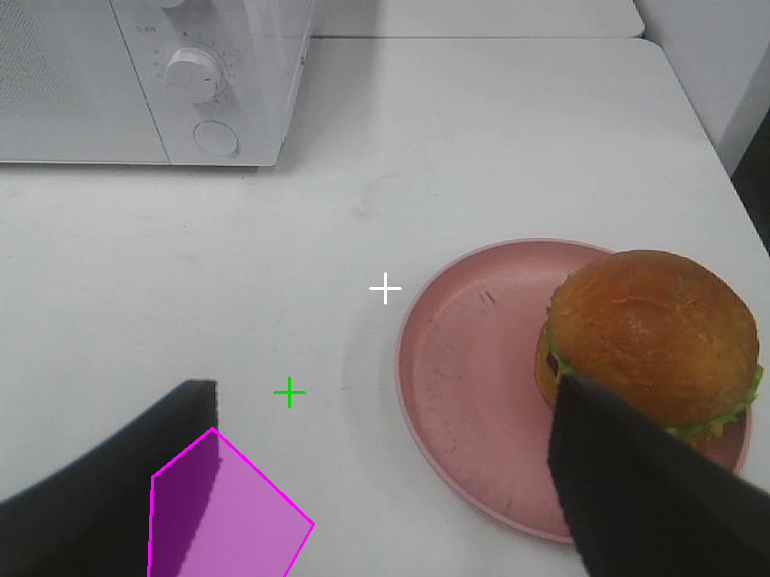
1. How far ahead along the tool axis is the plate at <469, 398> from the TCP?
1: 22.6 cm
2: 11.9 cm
1
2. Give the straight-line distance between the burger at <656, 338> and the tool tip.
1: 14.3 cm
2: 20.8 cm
2
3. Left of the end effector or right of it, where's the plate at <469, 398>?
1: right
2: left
1
